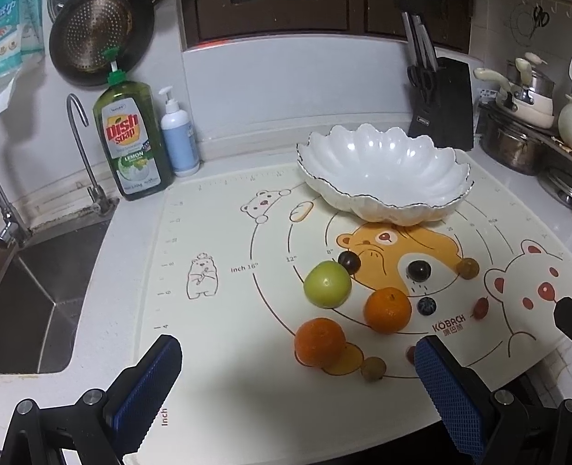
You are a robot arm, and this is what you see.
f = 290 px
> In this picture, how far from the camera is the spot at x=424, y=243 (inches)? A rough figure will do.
~14 in
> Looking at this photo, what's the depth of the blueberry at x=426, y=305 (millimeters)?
~266 mm
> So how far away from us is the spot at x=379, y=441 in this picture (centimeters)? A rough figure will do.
~18 cm
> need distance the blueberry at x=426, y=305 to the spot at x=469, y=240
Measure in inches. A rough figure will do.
~7 in
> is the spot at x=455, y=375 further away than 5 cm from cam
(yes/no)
Yes
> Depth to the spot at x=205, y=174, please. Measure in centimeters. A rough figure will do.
~55 cm
